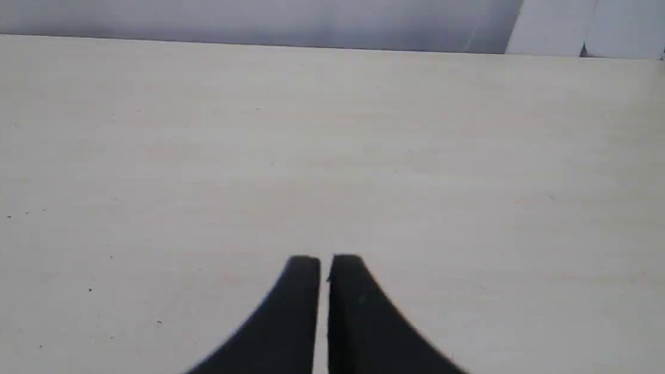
**For this image, determine the depth of the spot at pixel [381, 205]. In cm, please. Leave out the unit.**
41.4

**Tell me how far into the scene the spot at pixel [241, 151] sits, measured from the camera. In cm, please. Leave out the unit.**
46.1

**Is the spot at pixel [24, 299] nearer the camera than the spot at pixel [144, 35] is? (Y/N)**
Y

